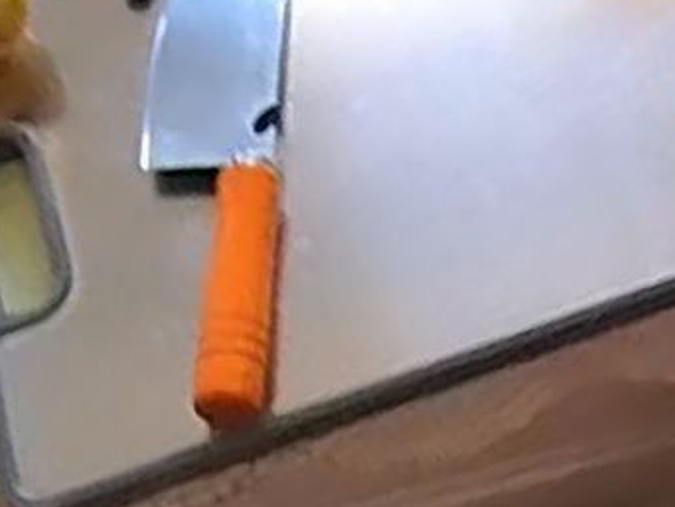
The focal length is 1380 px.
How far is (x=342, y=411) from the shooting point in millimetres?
482

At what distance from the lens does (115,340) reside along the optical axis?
507 millimetres

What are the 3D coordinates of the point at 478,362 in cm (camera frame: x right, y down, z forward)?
(5.0, 3.8, 49.0)

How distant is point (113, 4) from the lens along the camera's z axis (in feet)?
1.988

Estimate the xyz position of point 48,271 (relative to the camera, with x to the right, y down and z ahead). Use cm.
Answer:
(-10.7, 0.6, 52.2)

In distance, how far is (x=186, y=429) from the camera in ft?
1.575

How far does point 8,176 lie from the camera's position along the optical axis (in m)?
0.550

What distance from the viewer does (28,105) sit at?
1.944 feet

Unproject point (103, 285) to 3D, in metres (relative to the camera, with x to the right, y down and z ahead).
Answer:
(-0.087, 0.012, 0.521)

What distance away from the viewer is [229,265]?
48.6 cm

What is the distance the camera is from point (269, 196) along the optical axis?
503 mm

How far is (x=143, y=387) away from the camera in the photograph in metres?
0.494

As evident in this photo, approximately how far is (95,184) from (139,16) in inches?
3.88
